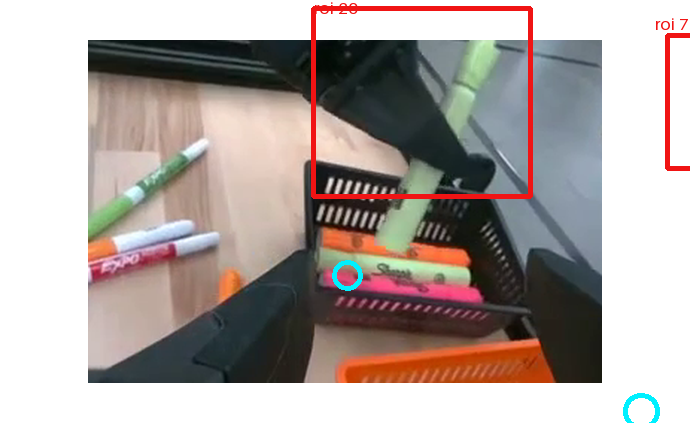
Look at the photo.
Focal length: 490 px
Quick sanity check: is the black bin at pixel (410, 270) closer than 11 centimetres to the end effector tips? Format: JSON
{"value": false}

